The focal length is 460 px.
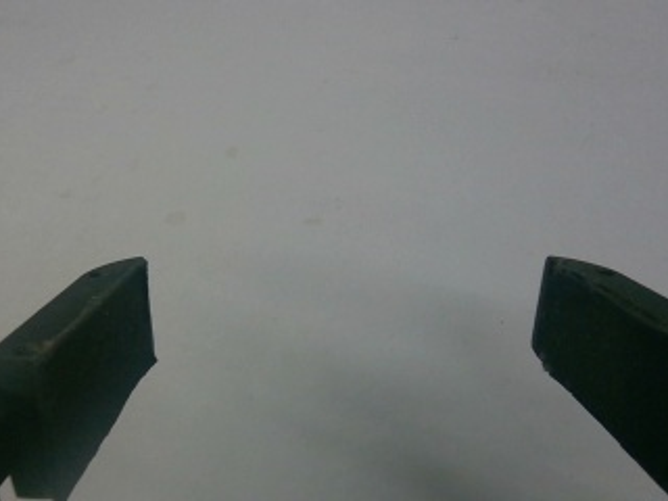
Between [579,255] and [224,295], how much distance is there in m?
0.13

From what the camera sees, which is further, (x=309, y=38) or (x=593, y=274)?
(x=309, y=38)

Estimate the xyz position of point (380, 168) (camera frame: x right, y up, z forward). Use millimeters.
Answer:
(19, 35, 194)

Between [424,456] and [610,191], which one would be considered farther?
[610,191]

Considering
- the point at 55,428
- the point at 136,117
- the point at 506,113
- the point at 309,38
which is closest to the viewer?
the point at 55,428

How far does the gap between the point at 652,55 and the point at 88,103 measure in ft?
0.94

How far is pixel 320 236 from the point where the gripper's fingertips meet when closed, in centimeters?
6.5

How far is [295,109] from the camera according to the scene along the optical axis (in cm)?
22.1

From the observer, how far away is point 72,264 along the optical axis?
0.18 meters

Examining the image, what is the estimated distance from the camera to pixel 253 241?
177mm

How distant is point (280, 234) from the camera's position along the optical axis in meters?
0.18

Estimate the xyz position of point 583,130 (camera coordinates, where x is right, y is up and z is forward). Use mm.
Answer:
(104, 50, 197)

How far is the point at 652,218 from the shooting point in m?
0.17

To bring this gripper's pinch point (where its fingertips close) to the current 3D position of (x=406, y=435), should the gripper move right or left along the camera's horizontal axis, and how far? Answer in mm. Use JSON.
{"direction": "right", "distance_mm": 20}

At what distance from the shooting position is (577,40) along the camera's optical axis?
23.1 cm

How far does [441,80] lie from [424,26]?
0.167 feet

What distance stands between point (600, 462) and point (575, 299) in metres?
0.07

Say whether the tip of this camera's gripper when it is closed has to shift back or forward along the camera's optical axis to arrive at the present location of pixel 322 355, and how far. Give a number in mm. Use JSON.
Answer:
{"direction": "forward", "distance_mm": 35}

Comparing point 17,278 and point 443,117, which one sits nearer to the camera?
point 17,278

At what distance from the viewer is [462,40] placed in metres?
0.24

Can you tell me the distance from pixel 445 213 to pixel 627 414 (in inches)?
4.23

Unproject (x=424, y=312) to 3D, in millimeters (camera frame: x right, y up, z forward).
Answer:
(30, -21, 154)

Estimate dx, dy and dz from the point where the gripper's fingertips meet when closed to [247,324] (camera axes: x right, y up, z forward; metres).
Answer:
(-0.031, -0.019, 0.044)

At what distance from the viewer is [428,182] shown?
7.37 inches

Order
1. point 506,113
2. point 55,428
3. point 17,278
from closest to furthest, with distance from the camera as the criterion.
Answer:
point 55,428, point 17,278, point 506,113

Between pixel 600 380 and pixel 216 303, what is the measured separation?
0.392 ft

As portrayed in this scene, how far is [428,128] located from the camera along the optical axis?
0.671 feet
